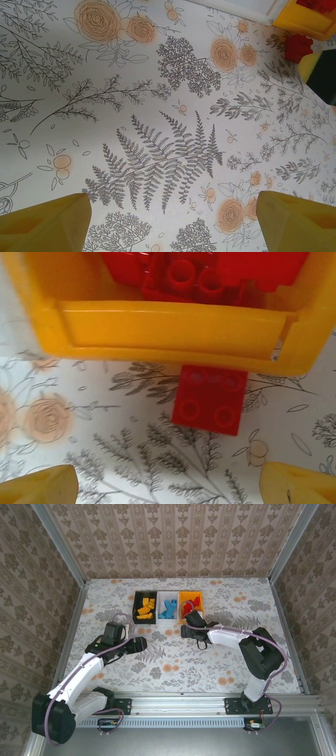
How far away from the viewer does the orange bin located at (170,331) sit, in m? Roughly 0.099 metres from the viewpoint.
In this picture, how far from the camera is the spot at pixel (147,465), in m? Around 0.130 metres.
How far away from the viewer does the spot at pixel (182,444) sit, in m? Its depth is about 0.130 metres.
